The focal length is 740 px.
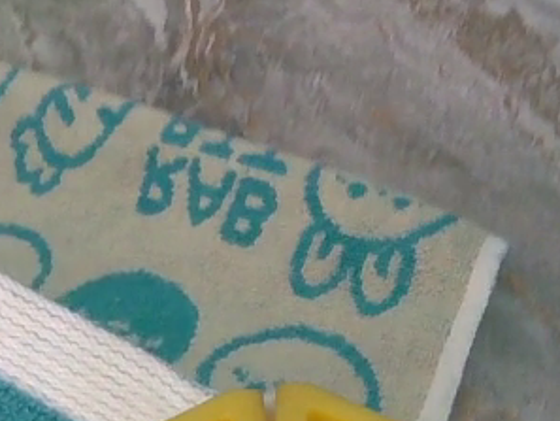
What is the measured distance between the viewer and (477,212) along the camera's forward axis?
0.820ft

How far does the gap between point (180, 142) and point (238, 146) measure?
22mm

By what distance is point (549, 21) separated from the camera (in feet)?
0.895

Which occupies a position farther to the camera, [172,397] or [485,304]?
[485,304]

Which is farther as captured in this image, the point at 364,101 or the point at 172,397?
the point at 364,101

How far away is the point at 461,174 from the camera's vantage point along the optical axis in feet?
0.840

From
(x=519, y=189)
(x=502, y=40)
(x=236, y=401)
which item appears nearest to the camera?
(x=236, y=401)

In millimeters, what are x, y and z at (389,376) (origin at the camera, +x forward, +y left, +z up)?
(216, -31, -47)

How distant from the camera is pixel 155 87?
0.963 feet

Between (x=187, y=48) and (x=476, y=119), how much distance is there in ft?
0.389

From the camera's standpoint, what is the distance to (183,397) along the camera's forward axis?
0.336ft

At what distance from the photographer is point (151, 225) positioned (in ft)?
0.829

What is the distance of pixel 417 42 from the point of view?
11.01 inches

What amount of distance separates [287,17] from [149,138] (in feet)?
0.257

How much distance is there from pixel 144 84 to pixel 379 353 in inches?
5.78

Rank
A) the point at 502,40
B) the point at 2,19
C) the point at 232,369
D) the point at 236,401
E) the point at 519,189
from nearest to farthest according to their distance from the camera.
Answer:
the point at 236,401 → the point at 232,369 → the point at 519,189 → the point at 502,40 → the point at 2,19

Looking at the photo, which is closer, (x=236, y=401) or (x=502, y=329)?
(x=236, y=401)

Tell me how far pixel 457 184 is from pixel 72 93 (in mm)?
148

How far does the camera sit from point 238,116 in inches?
11.08

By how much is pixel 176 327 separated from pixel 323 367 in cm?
4.8

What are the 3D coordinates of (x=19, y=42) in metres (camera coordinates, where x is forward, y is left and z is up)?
(0.316, 0.115, 0.074)

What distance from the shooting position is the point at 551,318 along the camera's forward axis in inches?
9.17

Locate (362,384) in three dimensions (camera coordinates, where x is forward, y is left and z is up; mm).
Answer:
(215, -23, -49)
